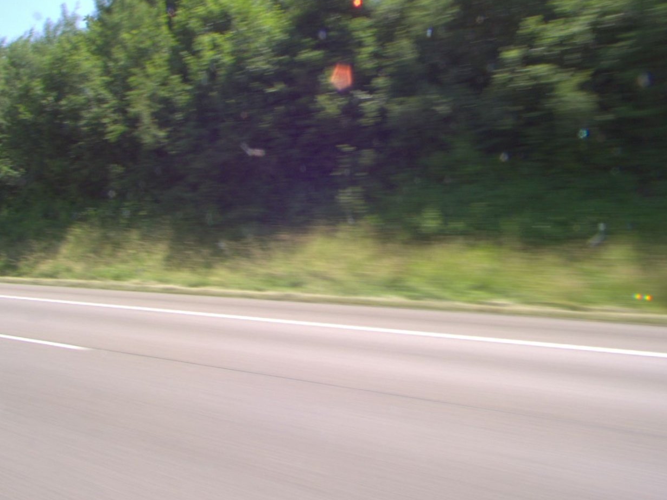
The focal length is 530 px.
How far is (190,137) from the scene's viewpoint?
1010 inches

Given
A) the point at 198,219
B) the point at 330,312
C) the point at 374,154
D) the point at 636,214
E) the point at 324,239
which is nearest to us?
the point at 330,312

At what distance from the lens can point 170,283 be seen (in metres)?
19.4

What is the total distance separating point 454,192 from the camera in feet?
64.5

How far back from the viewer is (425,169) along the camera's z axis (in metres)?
21.5

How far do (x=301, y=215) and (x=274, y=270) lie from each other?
3.78 meters

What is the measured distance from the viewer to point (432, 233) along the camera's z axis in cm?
1796

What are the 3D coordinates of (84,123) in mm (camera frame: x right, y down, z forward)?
(-14366, -7038, 29837)

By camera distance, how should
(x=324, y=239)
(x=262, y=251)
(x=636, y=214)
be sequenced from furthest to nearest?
1. (x=262, y=251)
2. (x=324, y=239)
3. (x=636, y=214)

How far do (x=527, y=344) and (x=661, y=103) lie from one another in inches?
623

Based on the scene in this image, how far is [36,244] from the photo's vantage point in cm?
2682

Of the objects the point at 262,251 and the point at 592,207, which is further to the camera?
the point at 262,251

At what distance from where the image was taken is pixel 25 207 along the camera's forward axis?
34.7 meters

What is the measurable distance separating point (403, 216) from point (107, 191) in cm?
2249

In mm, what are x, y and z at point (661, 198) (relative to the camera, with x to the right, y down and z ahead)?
(10062, -1529, 16959)

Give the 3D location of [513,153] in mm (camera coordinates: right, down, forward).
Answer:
(6887, -3563, 20777)

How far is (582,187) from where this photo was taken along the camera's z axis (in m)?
18.1

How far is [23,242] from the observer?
2878 centimetres

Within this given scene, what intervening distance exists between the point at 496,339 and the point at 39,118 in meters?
31.2

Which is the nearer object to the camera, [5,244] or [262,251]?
[262,251]

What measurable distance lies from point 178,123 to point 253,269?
1245 cm

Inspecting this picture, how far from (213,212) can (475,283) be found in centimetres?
1285

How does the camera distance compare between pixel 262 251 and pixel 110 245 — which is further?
pixel 110 245
